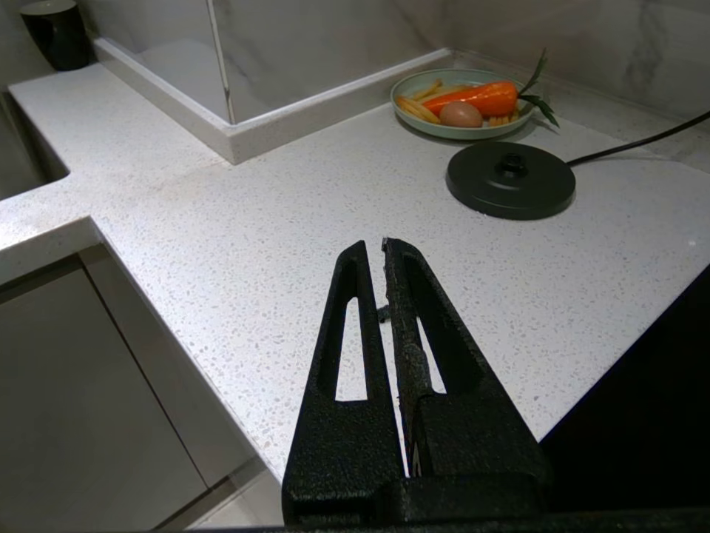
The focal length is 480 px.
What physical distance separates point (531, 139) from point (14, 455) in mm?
827

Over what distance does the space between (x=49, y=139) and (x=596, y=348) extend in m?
0.722

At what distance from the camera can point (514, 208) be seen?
0.502 m

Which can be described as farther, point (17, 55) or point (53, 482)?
point (17, 55)

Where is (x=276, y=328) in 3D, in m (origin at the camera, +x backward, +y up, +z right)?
(-0.407, -0.052, -0.067)

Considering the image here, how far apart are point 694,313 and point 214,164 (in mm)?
532

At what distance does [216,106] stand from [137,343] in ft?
1.176

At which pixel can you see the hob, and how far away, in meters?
(703,386), 0.356 meters

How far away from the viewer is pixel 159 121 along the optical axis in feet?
2.265

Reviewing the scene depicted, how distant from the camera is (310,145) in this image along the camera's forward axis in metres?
0.632

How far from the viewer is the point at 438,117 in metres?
0.645

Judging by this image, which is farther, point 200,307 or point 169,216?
point 169,216

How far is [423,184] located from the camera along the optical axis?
1.841ft

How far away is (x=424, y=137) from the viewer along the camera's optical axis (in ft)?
2.113

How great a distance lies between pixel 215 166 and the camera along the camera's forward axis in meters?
0.598

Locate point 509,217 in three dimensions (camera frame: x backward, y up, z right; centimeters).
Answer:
(-51.0, 5.3, 16.4)

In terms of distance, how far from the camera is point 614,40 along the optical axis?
595 mm

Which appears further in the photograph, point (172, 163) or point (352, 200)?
point (172, 163)
